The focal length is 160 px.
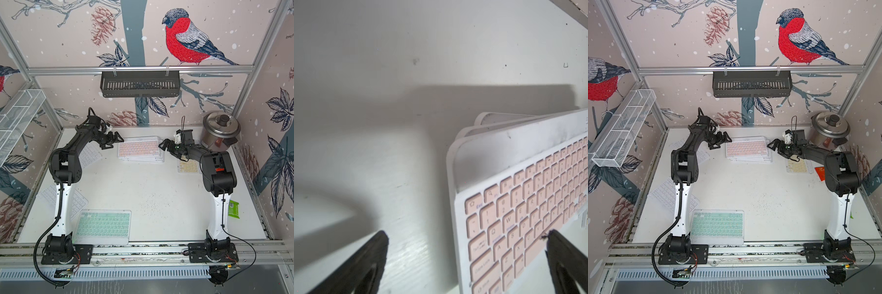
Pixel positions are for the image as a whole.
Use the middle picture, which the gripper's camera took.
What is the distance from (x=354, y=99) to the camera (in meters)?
0.093

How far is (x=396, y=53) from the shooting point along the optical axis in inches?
3.92

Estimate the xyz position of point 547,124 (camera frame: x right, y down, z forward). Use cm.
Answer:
(9.7, -1.9, 13.7)

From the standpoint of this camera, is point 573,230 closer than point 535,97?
No

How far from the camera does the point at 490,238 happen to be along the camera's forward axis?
0.118 meters

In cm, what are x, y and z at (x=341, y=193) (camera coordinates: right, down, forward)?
(-5.1, 2.3, 9.7)

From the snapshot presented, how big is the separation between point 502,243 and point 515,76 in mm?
140

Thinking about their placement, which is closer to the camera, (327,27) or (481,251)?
(327,27)

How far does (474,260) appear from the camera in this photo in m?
0.111

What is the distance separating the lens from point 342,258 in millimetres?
102

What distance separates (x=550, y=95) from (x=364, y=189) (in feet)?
0.716

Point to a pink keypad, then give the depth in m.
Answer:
(526, 198), 0.135 m

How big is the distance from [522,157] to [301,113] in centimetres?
13.5

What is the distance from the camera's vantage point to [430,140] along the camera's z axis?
0.387 ft

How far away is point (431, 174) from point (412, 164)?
0.017 metres

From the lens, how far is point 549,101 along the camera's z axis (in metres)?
0.190

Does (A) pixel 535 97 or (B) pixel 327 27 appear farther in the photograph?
(A) pixel 535 97

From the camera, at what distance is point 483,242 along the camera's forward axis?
0.373ft
